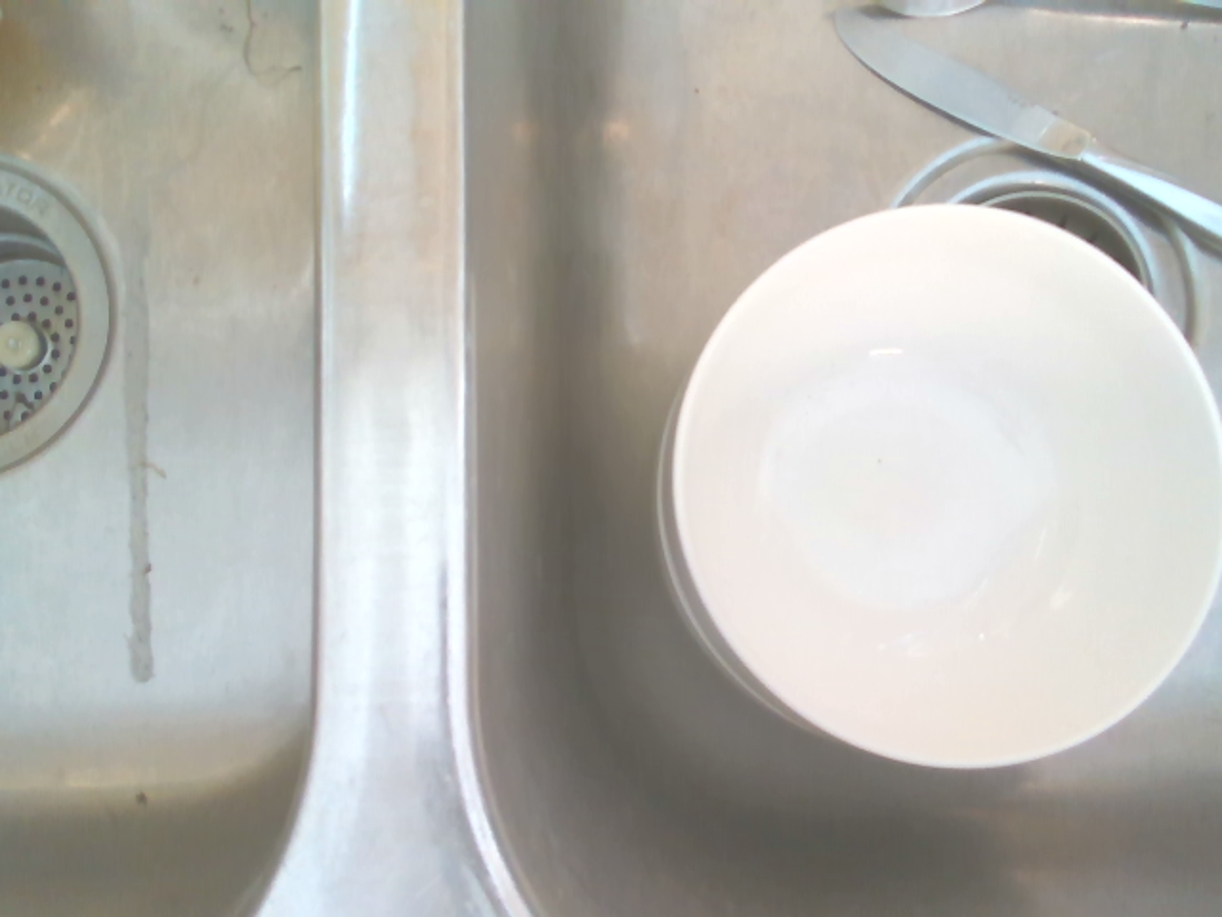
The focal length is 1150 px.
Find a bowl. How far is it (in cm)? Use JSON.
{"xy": [944, 459], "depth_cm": 34.5}
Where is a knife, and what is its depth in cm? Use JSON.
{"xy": [930, 77], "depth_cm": 42.1}
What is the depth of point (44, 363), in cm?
41.7
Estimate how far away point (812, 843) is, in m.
0.398
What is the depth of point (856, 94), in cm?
42.1
